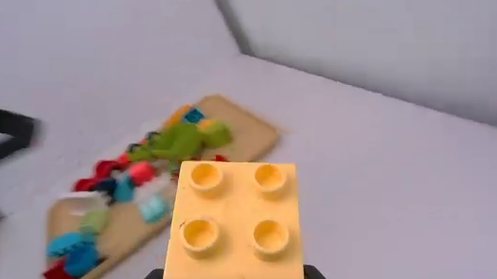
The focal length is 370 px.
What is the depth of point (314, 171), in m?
0.44
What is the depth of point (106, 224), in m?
0.56
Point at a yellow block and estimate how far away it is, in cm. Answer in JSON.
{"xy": [234, 278], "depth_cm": 8.0}
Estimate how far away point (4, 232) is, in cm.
71.0
